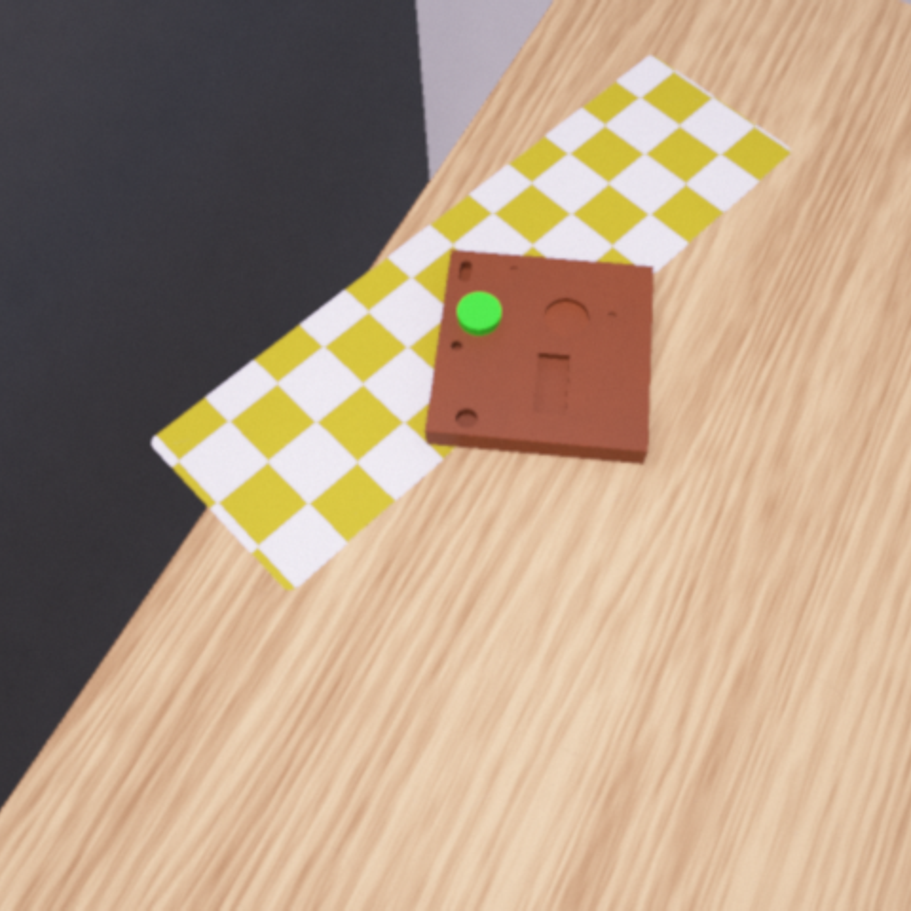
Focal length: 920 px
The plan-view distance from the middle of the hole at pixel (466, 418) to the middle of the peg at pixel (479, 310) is 11 cm.
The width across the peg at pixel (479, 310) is 4 cm.
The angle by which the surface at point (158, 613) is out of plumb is 90°.
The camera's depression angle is 65°.
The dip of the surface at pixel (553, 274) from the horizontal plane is 0°.
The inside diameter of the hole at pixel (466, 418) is 2 cm.
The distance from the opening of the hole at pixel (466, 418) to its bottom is 1 cm.
